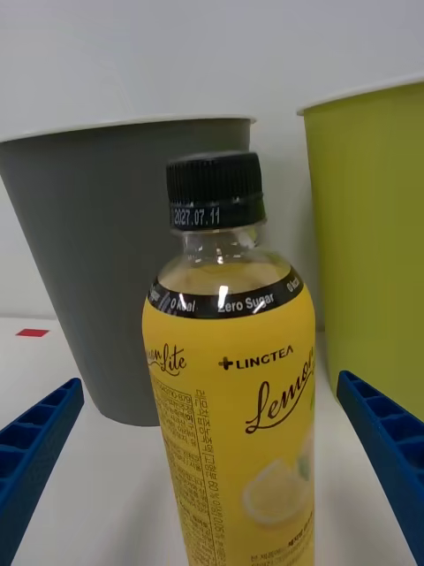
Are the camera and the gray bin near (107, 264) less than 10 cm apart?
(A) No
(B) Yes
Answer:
(A)
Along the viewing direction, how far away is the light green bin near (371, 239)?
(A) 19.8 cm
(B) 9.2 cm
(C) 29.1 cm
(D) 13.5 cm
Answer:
(A)
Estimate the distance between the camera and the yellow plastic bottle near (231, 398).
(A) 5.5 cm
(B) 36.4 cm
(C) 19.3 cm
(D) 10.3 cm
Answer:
(D)
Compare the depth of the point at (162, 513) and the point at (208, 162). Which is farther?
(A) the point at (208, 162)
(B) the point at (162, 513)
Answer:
(B)
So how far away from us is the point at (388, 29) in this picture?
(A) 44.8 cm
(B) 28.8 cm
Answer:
(B)
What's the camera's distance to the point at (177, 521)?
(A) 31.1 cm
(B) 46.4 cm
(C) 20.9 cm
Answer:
(C)
